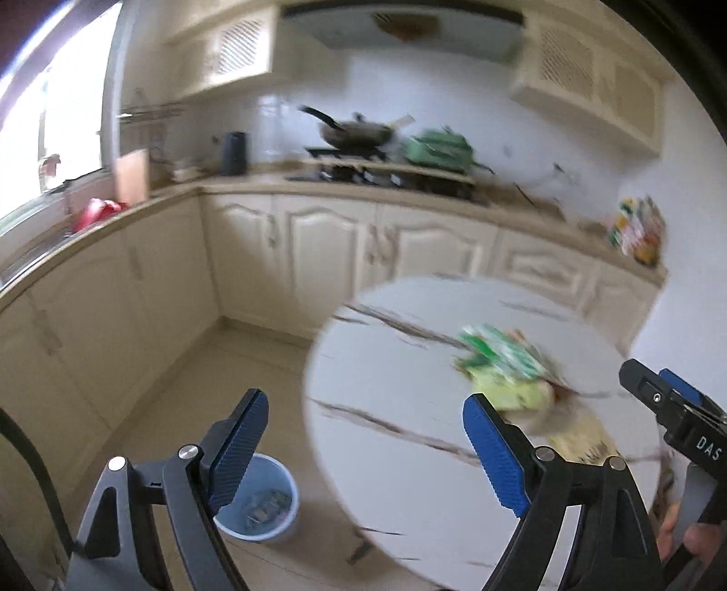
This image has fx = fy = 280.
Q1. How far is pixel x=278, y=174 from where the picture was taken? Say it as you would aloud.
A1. forty-six inches

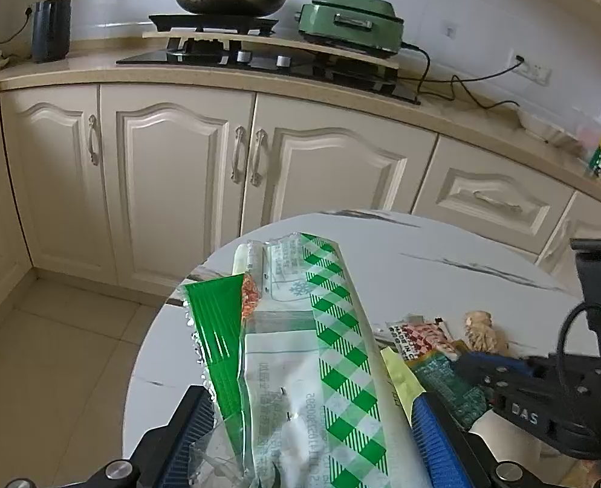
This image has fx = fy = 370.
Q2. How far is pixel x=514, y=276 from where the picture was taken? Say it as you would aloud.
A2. eighteen inches

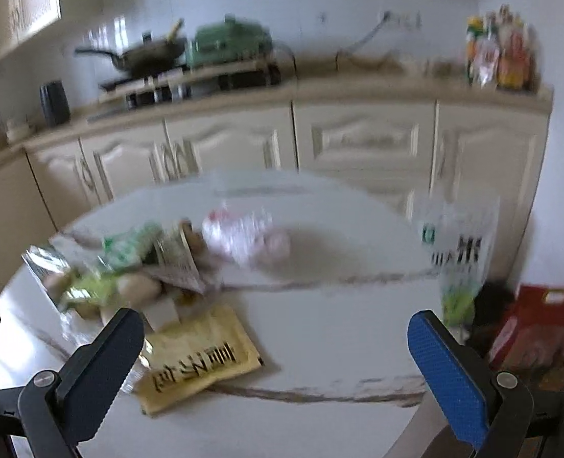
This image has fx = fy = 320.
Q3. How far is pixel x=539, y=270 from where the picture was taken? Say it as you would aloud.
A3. thirty-one inches

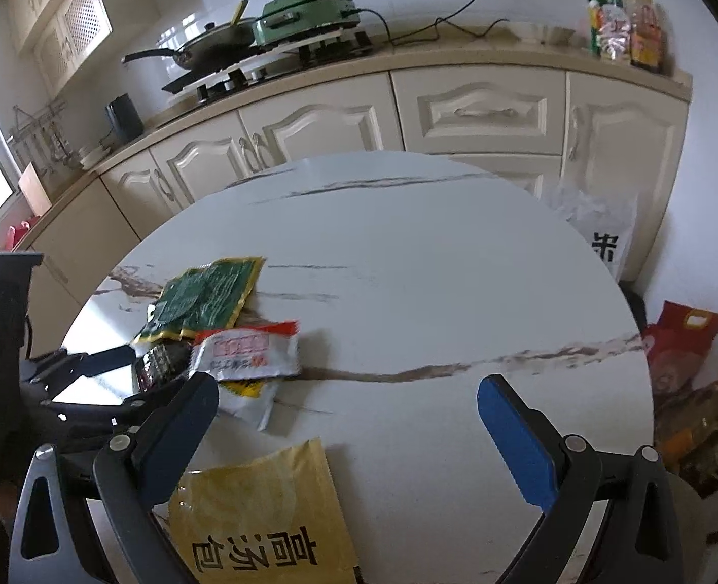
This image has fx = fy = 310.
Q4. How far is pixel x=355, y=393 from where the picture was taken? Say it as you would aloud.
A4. six inches

